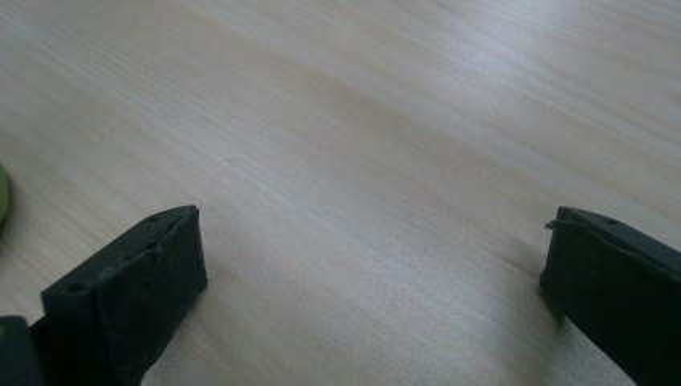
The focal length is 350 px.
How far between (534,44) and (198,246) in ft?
0.477

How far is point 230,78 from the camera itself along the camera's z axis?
0.131 metres

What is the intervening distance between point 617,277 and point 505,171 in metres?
0.056

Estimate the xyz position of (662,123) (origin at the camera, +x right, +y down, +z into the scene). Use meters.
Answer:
(0.114, -0.025, 0.123)

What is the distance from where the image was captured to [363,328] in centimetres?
9.2

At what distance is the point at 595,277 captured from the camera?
0.222ft

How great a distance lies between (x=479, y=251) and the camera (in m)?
0.102

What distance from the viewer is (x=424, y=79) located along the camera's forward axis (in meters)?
0.131

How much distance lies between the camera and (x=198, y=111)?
124 millimetres

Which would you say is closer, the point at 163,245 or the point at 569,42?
the point at 163,245

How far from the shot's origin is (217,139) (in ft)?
0.390

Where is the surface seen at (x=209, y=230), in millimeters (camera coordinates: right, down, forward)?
(-39, 11, 104)

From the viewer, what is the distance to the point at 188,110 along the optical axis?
0.125 metres

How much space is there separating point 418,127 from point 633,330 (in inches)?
3.16

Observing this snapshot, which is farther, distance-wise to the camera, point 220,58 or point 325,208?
point 220,58

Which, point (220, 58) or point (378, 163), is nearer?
point (378, 163)

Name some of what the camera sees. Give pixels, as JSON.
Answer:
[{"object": "green bottle", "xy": [4, 200]}]

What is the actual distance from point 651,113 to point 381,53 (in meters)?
0.100
